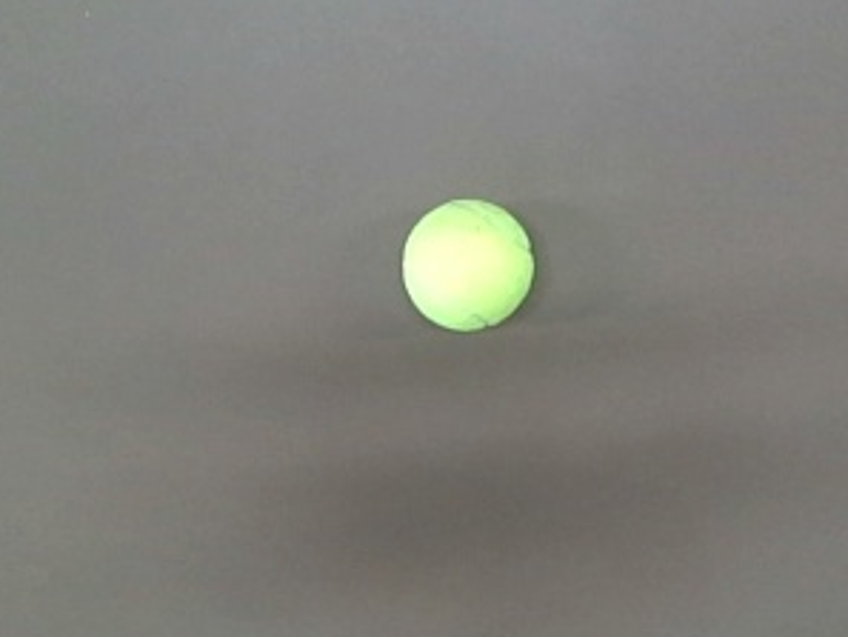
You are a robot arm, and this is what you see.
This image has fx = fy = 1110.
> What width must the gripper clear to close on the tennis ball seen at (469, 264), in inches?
2.5 inches
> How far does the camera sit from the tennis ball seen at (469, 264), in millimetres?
539 millimetres
